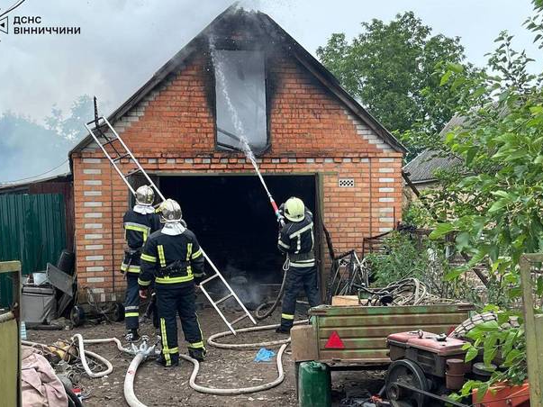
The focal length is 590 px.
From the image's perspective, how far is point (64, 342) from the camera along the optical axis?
7.52 meters

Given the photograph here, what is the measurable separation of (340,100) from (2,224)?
652 cm

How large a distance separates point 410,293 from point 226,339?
10.9ft

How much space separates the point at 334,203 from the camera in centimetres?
1058

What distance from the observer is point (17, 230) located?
35.4 feet

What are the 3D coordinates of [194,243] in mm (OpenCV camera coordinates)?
(-969, 501, 7402)

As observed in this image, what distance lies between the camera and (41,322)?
9.61 metres

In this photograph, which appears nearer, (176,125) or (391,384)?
(391,384)

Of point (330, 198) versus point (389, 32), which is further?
point (389, 32)

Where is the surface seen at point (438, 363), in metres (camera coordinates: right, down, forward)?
(1.22, 1.17, 4.32)

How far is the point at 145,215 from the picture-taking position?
8.56 m

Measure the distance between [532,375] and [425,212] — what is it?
5352 mm

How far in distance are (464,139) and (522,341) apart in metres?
1.27

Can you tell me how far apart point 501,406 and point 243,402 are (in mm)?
2811

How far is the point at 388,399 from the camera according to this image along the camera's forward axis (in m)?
4.83

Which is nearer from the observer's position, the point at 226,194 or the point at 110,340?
the point at 110,340

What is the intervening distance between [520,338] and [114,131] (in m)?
8.09

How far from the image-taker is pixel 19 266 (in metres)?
3.00

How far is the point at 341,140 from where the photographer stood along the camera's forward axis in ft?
34.6

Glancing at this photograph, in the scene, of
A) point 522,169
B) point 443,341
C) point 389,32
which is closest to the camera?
point 522,169

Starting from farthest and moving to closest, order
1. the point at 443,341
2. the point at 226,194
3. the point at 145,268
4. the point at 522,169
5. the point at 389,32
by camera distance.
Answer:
the point at 389,32 → the point at 226,194 → the point at 145,268 → the point at 443,341 → the point at 522,169

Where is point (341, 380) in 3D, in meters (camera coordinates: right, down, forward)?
(0.76, 1.91, 6.39)

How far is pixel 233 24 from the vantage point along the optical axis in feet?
34.0
